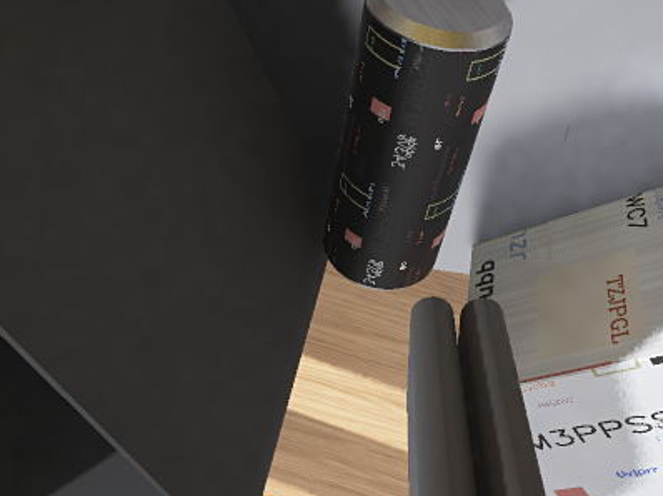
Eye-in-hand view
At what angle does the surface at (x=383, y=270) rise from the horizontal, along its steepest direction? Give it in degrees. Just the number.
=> 8
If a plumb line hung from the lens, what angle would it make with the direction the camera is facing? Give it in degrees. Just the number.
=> 48
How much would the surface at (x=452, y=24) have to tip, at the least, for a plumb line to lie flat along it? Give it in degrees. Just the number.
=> 1
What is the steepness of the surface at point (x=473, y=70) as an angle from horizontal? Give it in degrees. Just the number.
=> 38
